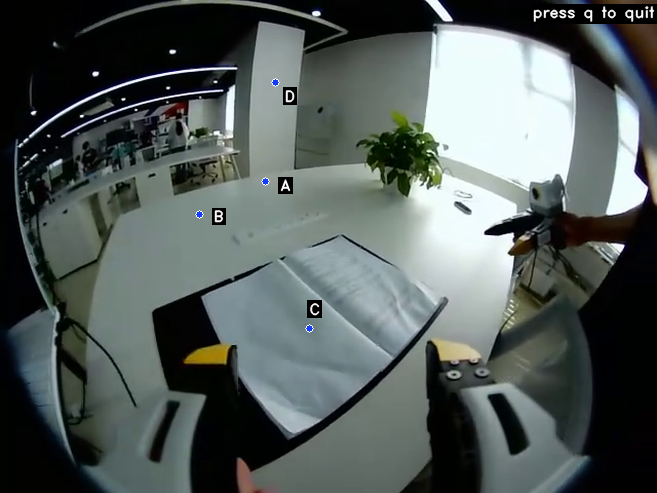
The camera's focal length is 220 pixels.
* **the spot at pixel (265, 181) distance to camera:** 975 mm
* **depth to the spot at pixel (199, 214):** 641 mm
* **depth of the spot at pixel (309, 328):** 312 mm
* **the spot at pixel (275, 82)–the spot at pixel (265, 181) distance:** 2206 mm
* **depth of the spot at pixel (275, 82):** 2153 mm
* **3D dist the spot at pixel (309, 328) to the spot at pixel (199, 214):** 585 mm
